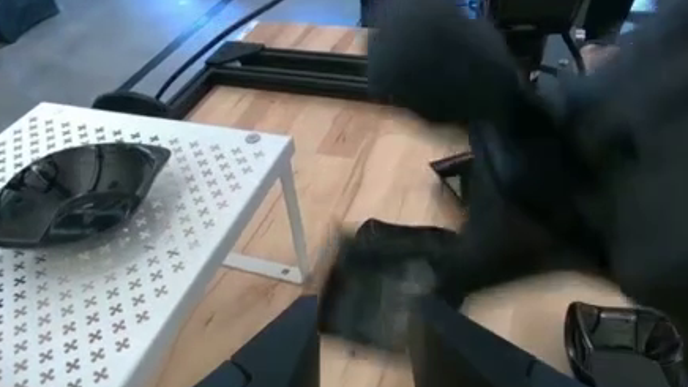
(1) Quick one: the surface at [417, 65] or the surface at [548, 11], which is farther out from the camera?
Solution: The surface at [548, 11].
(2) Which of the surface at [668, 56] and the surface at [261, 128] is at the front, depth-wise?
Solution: The surface at [668, 56].
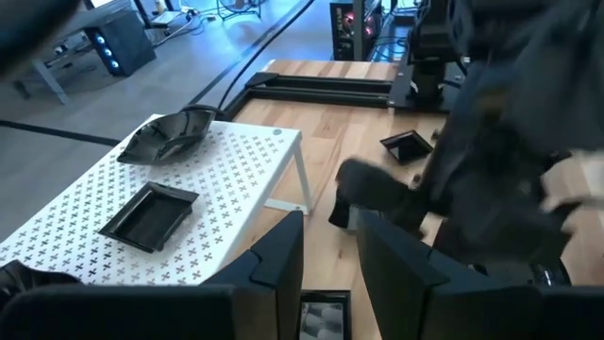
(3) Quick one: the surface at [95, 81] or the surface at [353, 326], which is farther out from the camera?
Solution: The surface at [95, 81].
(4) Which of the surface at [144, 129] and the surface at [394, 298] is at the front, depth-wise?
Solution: The surface at [394, 298].
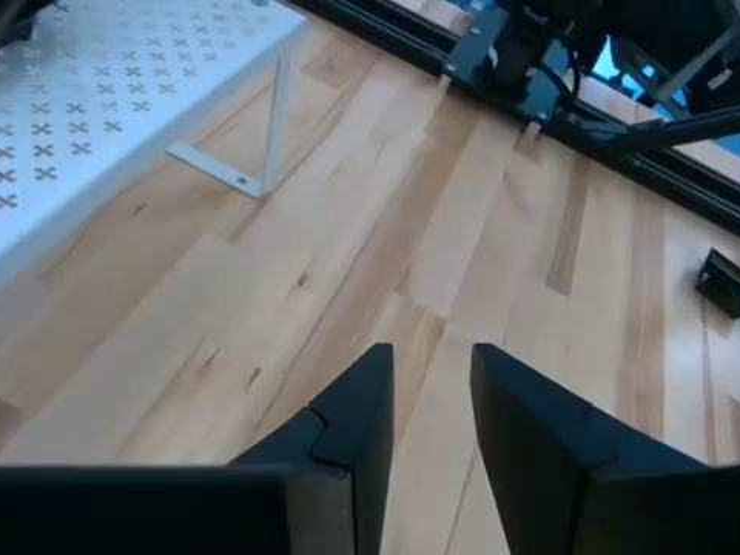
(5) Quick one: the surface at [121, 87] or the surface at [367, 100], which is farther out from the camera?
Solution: The surface at [367, 100].
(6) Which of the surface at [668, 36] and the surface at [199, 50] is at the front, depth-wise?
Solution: The surface at [199, 50].
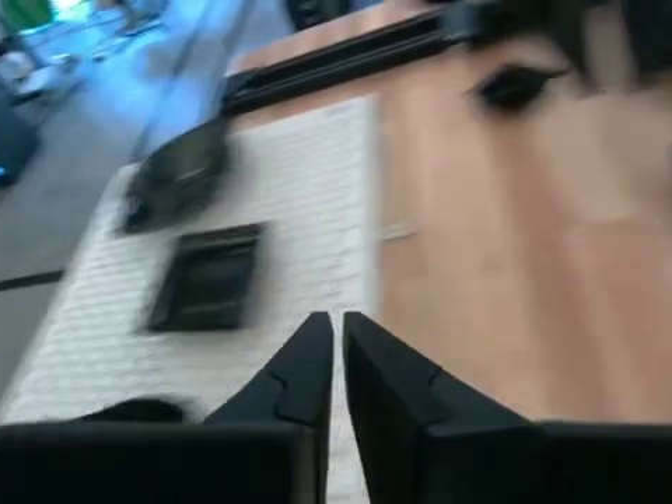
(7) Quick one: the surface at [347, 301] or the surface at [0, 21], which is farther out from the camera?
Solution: The surface at [0, 21].
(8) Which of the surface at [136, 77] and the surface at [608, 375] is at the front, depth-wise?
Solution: The surface at [608, 375].
